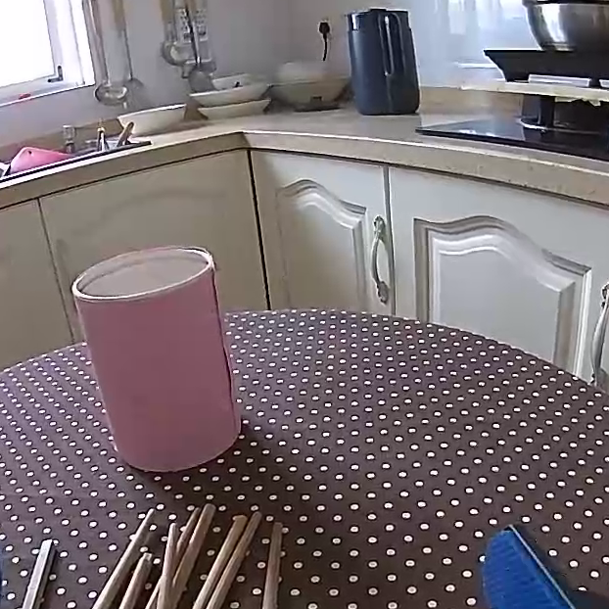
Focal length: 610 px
[INFO] width of the pink cup near x=149, y=309: 3.0 in.
[INFO] the pink cup near x=149, y=309 z-depth: 12.1 in.
[INFO] length of the pink cup near x=149, y=309: 5.4 in.
[INFO] lens-to-dark kettle near x=383, y=58 distance: 44.1 in.
